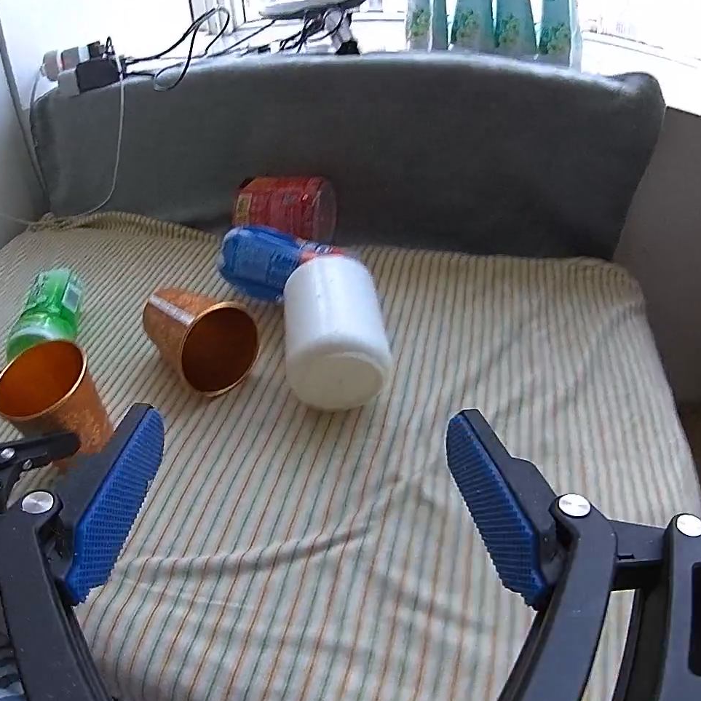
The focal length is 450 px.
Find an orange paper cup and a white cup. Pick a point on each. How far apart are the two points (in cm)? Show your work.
Orange paper cup: pixel (207, 339), depth ≈ 35.2 cm
White cup: pixel (336, 339), depth ≈ 27.2 cm
Difference in the image plane ≈ 9.6 cm
Depth difference = 35.2 - 27.2 = 8.0 cm
Distance = sqrt(difference in the image plane^2 + depth difference^2) = sqrt(9.6^2 + 8.0^2) = 12.5 cm
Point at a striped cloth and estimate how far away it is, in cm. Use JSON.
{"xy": [304, 599], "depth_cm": 20.1}
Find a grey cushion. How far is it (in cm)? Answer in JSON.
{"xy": [437, 149], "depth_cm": 43.0}
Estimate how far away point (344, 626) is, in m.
0.186
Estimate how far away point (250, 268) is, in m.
0.382
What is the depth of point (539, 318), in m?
0.346
